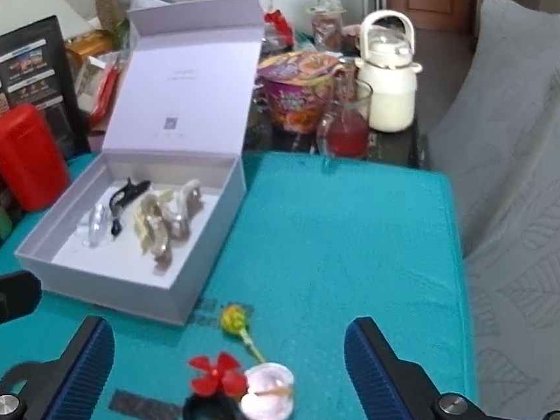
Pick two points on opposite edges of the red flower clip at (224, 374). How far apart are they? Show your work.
Actual span: about 4.2 cm
Edge pixels: (193, 378), (242, 372)
Apparent span = sqrt((242 - 193)^2 + (378 - 372)^2) = 49 px
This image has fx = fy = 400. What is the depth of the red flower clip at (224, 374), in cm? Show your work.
Depth = focal length * actual span / apparent span = 400 * 4.2 / 49 = 34.3 cm
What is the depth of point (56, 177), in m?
0.595
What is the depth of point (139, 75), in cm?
60.7
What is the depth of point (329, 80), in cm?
60.2
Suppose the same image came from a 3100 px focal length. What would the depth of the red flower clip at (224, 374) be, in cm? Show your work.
Depth = focal length * actual span / apparent span = 3100 * 4.2 / 49 = 265.7 cm
